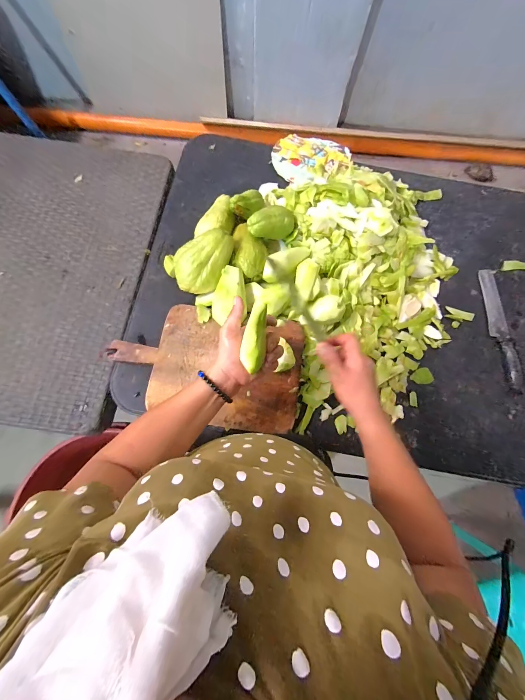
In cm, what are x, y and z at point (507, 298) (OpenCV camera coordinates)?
(59.2, -12.5, 64.4)

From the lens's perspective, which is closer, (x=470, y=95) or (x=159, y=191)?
(x=159, y=191)

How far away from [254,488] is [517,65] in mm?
1954

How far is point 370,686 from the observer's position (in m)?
0.141

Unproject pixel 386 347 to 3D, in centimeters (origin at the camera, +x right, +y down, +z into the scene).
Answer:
(27.7, -0.6, 59.8)

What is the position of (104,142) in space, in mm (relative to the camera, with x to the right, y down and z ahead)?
(-774, -1019, 1310)

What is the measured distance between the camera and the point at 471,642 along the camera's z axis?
19.3 cm

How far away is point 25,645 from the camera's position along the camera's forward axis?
0.118m

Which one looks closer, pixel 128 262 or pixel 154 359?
pixel 154 359

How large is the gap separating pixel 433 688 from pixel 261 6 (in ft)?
5.258

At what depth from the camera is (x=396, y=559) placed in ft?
0.657

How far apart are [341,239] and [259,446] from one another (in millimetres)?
467

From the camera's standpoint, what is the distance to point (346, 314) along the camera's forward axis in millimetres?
583

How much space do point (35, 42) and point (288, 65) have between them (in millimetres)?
1100

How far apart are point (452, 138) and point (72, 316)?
6.112 ft

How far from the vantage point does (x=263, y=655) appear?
0.143 meters

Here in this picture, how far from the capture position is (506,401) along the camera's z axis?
574mm

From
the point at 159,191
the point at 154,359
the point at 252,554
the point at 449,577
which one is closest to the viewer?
the point at 252,554

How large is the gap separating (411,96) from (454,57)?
179 millimetres

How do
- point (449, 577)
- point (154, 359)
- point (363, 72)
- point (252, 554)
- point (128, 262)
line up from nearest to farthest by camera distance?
point (252, 554) < point (449, 577) < point (154, 359) < point (128, 262) < point (363, 72)

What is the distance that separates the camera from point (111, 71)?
1.233 metres

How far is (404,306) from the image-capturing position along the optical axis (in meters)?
0.604

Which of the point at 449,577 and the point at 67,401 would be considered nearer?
the point at 449,577
